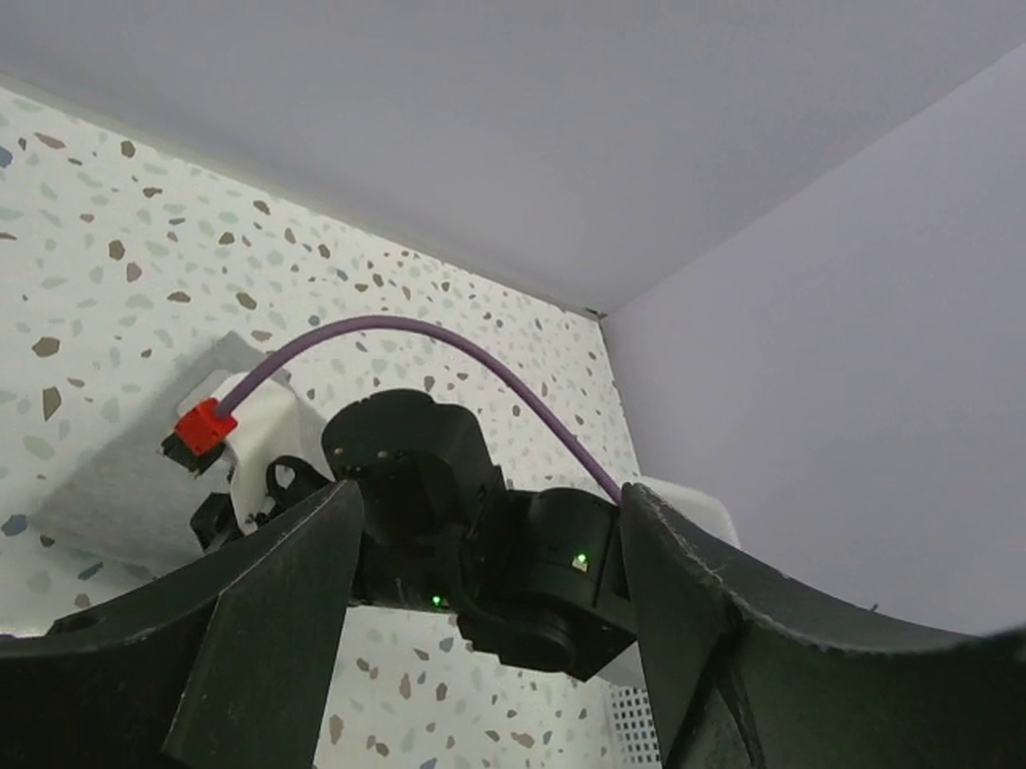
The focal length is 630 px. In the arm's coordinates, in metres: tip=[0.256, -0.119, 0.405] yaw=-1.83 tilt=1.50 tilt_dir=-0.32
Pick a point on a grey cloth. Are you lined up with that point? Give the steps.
Grey cloth: at (125, 505)
Where the gripper would land if it went straight down: (70, 712)
Offset right in the image ≈ -0.017 m (as if seen from straight overhead; perspective puts the point's pixel right of the landing spot)
Offset up in the image ≈ 0.133 m
Image right, in the arm's axes = (cos(yaw), sin(yaw)) = (cos(-1.83), sin(-1.83)) = (-0.256, -0.967)
Image up, in the arm's axes = (-sin(yaw), cos(yaw)) = (0.967, -0.256)
Move = offset right × image right + offset up × image up = -0.017 × (-0.256, -0.967) + 0.133 × (0.967, -0.256) = (0.133, -0.018) m
New position = tip + move = (0.256, -0.119) + (0.133, -0.018) = (0.389, -0.137) m
Length of the move = √(0.133² + (-0.018)²) = 0.134 m
Lined up (within 0.02 m)? 0.134 ≥ 0.02, so no
